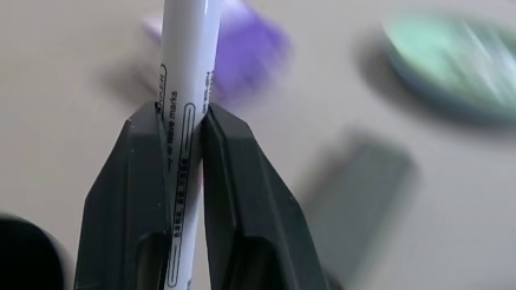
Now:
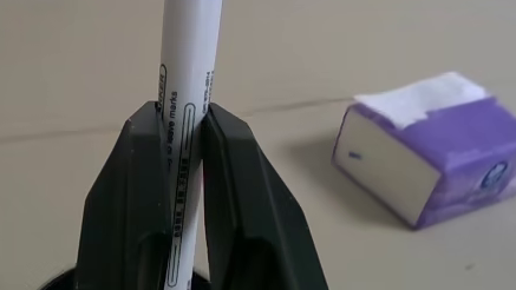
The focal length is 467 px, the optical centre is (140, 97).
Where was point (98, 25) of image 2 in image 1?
out of view
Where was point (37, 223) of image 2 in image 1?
out of view
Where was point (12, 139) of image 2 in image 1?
out of view
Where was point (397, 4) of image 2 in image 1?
out of view
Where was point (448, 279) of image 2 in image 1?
hidden
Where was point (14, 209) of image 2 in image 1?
out of view
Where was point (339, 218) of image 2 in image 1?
hidden
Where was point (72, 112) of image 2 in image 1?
out of view
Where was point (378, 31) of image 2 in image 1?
out of view
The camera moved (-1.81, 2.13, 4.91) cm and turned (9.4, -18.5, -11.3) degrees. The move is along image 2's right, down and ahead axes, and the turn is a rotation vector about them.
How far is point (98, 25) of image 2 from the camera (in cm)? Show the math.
Match in image 1: out of view, so can't triangulate
Estimated depth ≈ 66.8 cm
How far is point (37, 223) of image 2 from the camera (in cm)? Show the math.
Match in image 1: out of view, so can't triangulate
Estimated depth ≈ 34.7 cm
